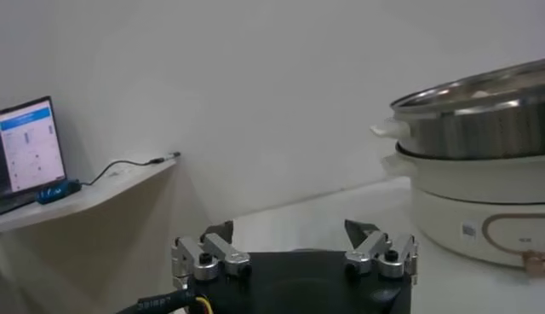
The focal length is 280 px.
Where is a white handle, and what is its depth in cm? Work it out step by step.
Location: (394, 129)
Opposite edges: (372, 126), (410, 130)
Apparent size = sqrt((410 - 372)**2 + (130 - 126)**2) = 38 px
Physical size ~ 6.0 cm
Distance from the camera = focal length * physical size / apparent size = 280 * 6.0 / 38 = 44.2 cm
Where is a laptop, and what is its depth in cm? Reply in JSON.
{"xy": [32, 170], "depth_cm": 78.1}
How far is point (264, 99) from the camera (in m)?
0.73
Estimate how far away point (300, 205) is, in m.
0.74
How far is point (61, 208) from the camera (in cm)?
48.2
